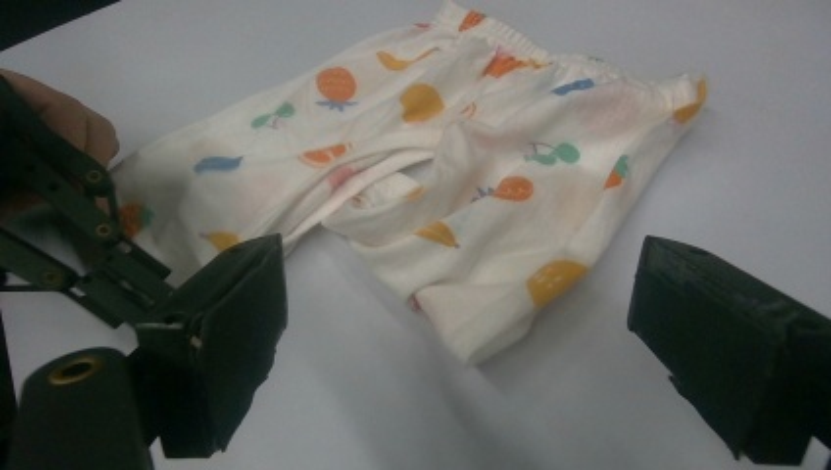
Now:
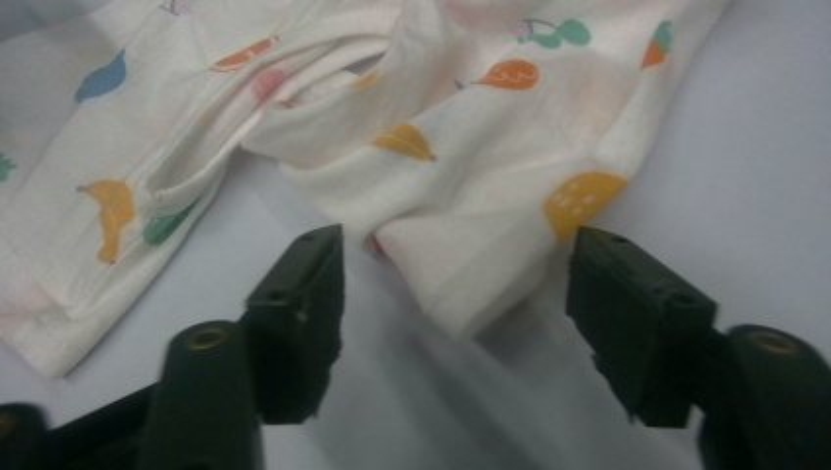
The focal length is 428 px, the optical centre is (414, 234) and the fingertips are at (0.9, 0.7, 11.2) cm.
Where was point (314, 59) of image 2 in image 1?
[376, 162]
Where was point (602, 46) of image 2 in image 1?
[587, 163]
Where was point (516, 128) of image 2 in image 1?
[516, 227]
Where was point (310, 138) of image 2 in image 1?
[375, 228]
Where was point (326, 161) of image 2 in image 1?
[384, 243]
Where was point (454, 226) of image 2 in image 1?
[468, 292]
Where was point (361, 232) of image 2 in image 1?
[406, 292]
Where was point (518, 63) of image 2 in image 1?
[519, 181]
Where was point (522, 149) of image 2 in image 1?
[520, 241]
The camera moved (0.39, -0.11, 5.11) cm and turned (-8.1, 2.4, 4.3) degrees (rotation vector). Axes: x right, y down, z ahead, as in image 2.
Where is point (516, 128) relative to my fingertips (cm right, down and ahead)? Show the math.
In image 1: (516, 227)
Lens distortion: small
With the camera's turn undone = (516, 227) rotated by (8.1, -2.4, -4.3) degrees = (495, 159)
Disparity in y = 159 - 128 = 31 px
Pixels from centre = 159 - 234 = -75 px
Depth = (focal length · move down - pixels from centre · move ahead) / disparity = (428 · (-0.11) - (-75) · 5.11) / 31 = (-47.08 - (-383.25)) / 31 = 336.17 / 31 = 10.8 cm
Right of the camera = (x - centre x) · depth / focal length = (516 - 414) · 10.8 / 428 = 2.6 cm
Down from the camera = (y - centre y) · depth / focal length = (128 - 234) · 10.8 / 428 = -2.7 cm
Offset = (right, down, depth) - fingertips = (2.6, -2.7, 10.8) - (0.9, 0.7, 11.2) = (1.7, -3.4, -0.4) cm
If I closed now, would that point be between the fingertips? no
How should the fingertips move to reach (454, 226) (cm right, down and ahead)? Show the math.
In image 1: (468, 292)
Lens distortion: small
With the camera's turn undone = (468, 292) rotated by (8.1, -2.4, -4.3) degrees = (451, 228)
Disparity in x = 451 - 454 = -3 px, too small to triangulate
Depth by eye ≈ 9.6 cm
Right of the camera = (x - centre x) · depth / focal length = (454 - 414) · 9.6 / 428 = 0.9 cm
Down from the camera = (y - centre y) · depth / focal length = (226 - 234) · 9.6 / 428 = -0.2 cm
Offset = (right, down, depth) - fingertips = (0.9, -0.2, 9.6) - (0.9, 0.7, 11.2) = (0.0, -0.9, -1.6) cm
If I closed now, would that point be between the fingertips? maybe
